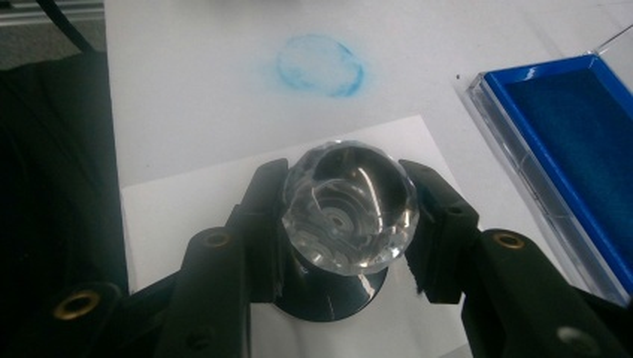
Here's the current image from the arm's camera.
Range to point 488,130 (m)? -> It's roughly 0.179 m from the lens.
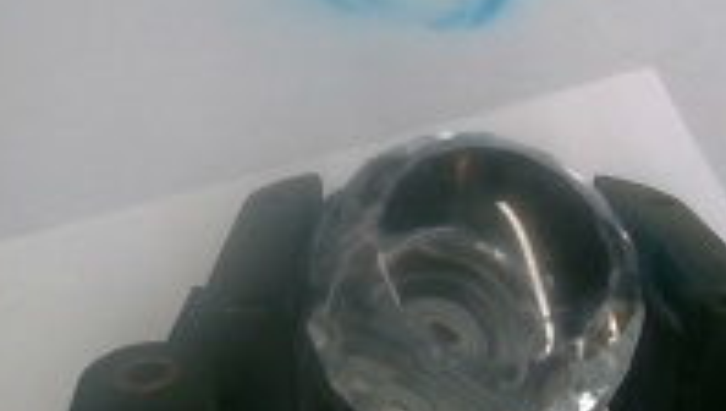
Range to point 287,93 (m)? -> It's roughly 0.163 m from the lens.
